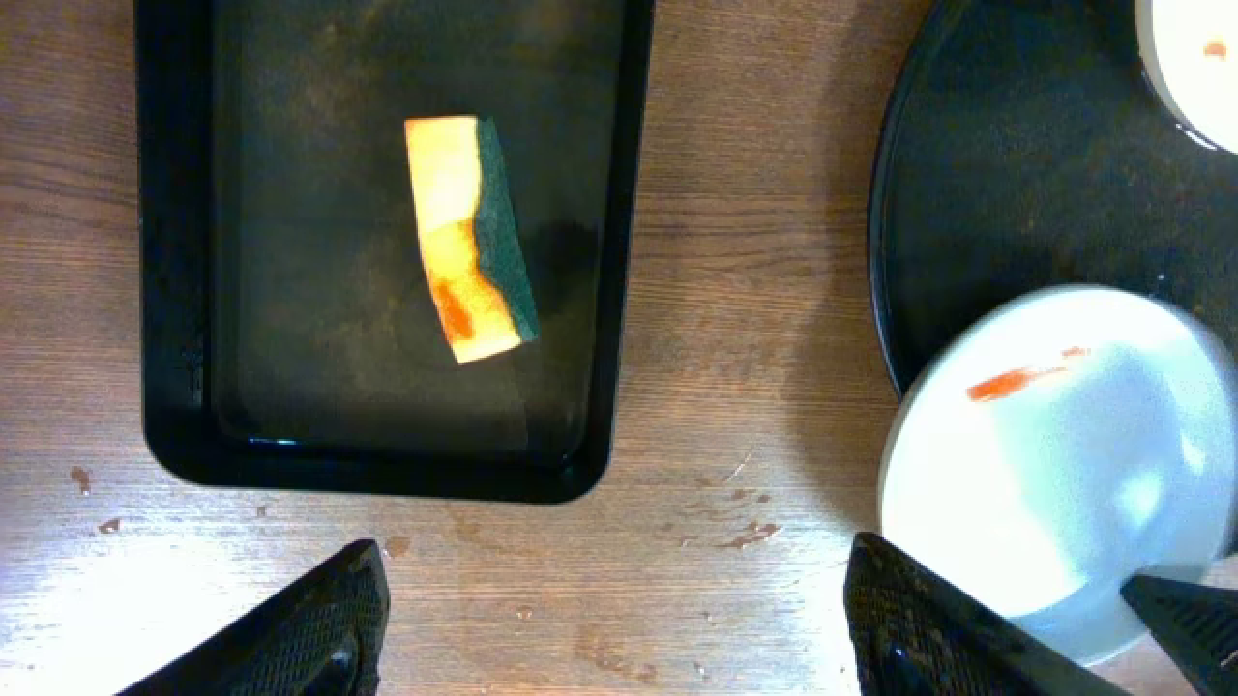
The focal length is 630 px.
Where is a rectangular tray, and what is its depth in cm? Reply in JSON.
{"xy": [312, 395], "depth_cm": 28.9}
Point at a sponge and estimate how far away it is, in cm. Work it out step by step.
Pixel: (467, 219)
Opposite edges: (443, 118), (494, 355)
Span in pixels = √((494 - 443)² + (355 - 118)²) = 242 px
Physical span ≈ 8.9 cm
Depth = focal length × physical span / span in pixels = 630 × 8.9 / 242 = 23.2 cm
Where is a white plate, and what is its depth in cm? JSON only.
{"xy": [1059, 461], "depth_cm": 32.3}
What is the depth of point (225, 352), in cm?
28.1
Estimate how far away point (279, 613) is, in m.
0.07
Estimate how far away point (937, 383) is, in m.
0.29
